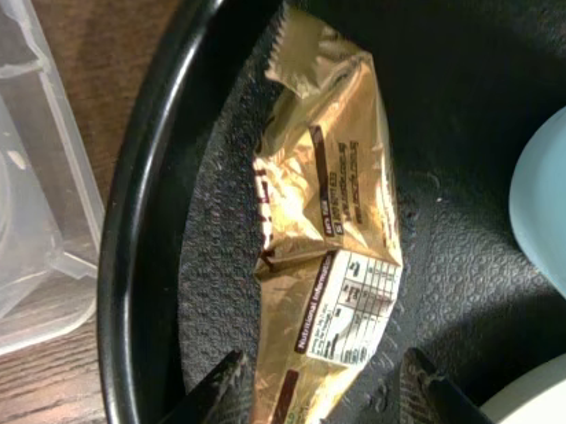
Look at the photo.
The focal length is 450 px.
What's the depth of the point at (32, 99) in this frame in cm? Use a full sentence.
The camera's distance to the point at (32, 99) comes out to 12.6 cm.

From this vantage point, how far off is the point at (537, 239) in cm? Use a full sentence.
The image puts the point at (537, 239) at a depth of 10.9 cm.

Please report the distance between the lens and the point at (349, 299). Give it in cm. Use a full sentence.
The point at (349, 299) is at a depth of 10.9 cm.

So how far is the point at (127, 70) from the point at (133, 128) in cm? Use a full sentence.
distance from the point at (127, 70) to the point at (133, 128) is roughly 2.6 cm

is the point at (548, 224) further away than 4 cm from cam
yes

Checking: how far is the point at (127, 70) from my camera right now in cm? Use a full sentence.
The depth at the point at (127, 70) is 12.8 cm.

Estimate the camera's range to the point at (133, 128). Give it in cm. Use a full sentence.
The image puts the point at (133, 128) at a depth of 11.2 cm.

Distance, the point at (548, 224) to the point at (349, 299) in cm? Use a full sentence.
The distance from the point at (548, 224) to the point at (349, 299) is 5.1 cm.

